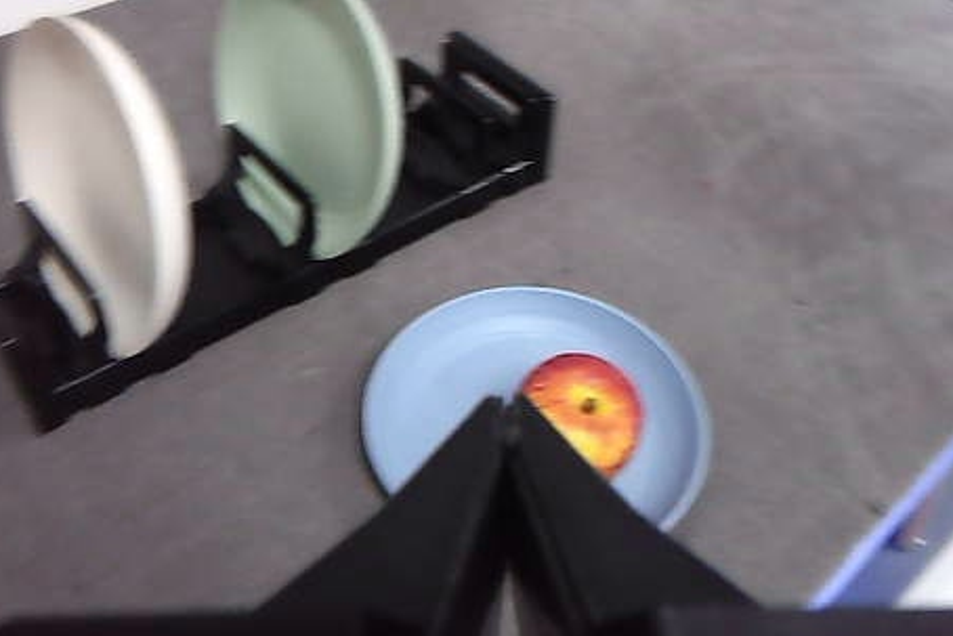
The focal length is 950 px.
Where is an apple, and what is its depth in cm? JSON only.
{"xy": [580, 391], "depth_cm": 56.2}
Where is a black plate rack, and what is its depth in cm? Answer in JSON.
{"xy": [477, 118], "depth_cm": 70.8}
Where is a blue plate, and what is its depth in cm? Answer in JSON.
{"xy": [473, 349], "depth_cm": 60.6}
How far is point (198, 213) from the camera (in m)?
0.672
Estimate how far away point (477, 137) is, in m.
0.721
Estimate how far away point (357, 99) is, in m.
0.606
